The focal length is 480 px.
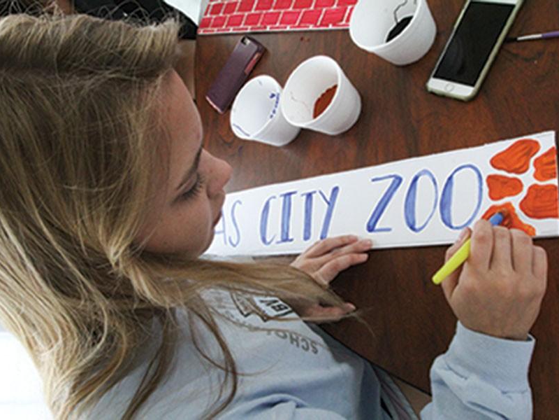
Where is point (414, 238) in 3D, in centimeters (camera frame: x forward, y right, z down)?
(53, 15, 3)

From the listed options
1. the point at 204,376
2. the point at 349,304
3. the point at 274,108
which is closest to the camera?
the point at 204,376

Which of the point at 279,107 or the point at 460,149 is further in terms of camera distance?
the point at 279,107

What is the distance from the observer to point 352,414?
0.57 m

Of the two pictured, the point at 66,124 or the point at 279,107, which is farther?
the point at 279,107

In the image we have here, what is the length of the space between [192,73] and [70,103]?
1.61 ft

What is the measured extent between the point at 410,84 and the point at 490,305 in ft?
0.89

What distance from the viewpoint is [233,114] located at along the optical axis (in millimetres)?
684

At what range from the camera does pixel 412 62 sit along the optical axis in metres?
0.57

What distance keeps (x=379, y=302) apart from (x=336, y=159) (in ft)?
0.61

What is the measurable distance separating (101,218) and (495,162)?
39cm

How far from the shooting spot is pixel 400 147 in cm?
56

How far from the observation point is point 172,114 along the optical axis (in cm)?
45

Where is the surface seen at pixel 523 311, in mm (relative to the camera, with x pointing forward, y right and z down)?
(428, 215, 90)

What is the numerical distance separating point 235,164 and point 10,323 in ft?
1.17

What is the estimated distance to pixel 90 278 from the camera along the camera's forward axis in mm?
456

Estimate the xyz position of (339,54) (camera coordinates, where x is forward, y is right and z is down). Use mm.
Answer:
(628, 78, -202)

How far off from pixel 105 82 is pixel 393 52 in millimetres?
312

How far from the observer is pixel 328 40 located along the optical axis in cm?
64

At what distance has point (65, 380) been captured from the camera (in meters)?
0.46

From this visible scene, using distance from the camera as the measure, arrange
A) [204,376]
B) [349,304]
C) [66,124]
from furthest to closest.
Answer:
1. [349,304]
2. [204,376]
3. [66,124]

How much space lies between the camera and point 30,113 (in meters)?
0.39

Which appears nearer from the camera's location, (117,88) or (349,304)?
(117,88)
